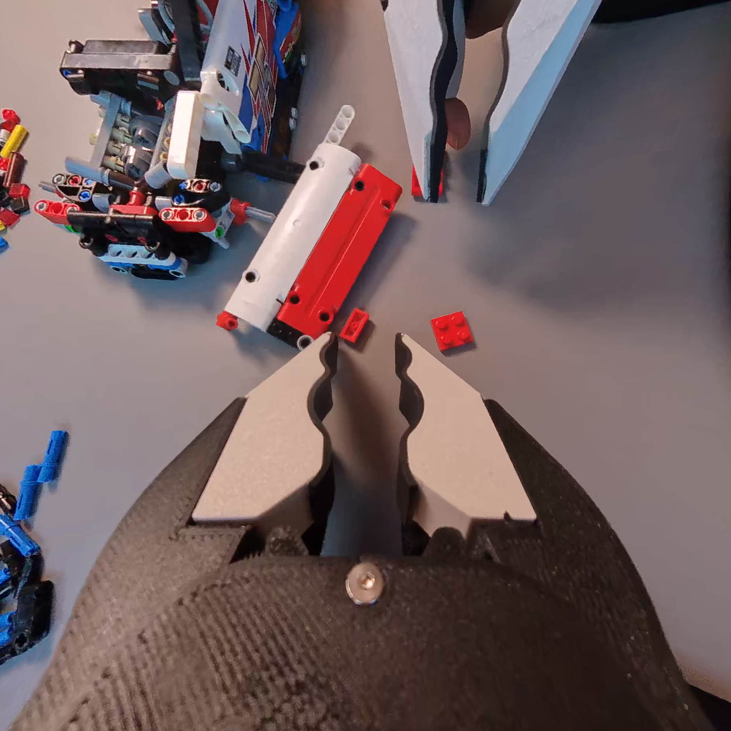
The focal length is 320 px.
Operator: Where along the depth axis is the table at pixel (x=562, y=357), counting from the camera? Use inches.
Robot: 5.9in
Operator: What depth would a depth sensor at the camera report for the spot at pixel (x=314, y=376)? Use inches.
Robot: 4.1in
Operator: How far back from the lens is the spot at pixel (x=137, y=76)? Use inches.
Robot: 5.3in
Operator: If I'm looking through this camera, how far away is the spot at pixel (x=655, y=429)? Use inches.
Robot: 5.5in
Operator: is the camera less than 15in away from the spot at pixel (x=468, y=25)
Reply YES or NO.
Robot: YES
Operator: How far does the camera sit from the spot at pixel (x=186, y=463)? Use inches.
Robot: 2.9in
